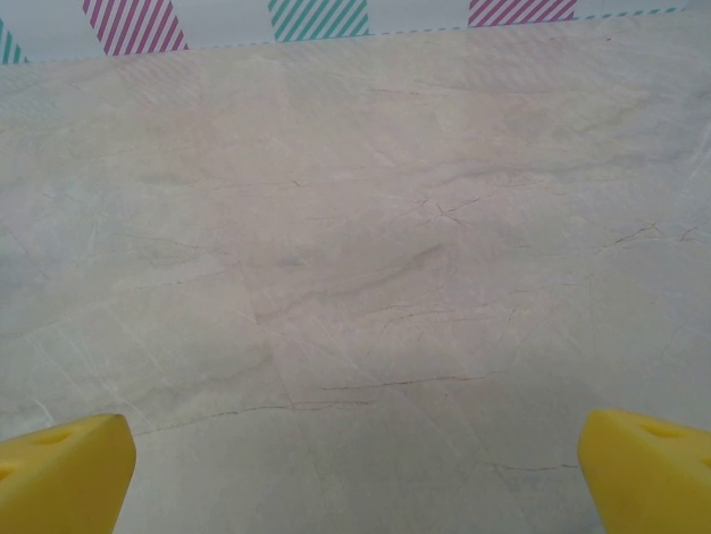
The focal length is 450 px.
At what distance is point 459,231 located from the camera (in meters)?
0.225

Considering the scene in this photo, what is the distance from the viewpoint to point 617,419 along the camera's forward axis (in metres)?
0.084

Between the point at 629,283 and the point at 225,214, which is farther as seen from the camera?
the point at 225,214

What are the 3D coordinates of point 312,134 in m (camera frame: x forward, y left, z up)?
(0.294, 0.028, 0.087)

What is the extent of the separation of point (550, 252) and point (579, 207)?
3.6 centimetres

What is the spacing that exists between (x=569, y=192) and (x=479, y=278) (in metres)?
0.077

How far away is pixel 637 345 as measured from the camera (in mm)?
176

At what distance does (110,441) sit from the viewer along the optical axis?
0.284ft

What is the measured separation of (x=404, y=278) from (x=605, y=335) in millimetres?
86

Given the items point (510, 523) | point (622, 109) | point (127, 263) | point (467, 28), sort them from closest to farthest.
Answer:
point (510, 523), point (127, 263), point (622, 109), point (467, 28)

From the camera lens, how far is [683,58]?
12.08 inches

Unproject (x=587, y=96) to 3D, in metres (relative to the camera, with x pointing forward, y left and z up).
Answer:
(0.290, -0.151, 0.111)

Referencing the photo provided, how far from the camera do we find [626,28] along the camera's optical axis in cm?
34.2

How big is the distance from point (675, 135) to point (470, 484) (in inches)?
9.15

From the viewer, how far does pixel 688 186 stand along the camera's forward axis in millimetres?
229

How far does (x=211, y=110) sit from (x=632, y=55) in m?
0.305

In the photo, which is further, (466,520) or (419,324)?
(419,324)

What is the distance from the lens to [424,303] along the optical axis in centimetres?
19.9

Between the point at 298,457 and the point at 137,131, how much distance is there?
0.269 metres

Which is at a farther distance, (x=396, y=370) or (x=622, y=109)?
(x=622, y=109)

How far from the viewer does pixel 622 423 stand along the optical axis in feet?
0.269

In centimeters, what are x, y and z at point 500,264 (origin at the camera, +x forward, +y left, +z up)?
(20.9, -6.8, 0.1)

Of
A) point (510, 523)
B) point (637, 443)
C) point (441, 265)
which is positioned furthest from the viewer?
point (441, 265)
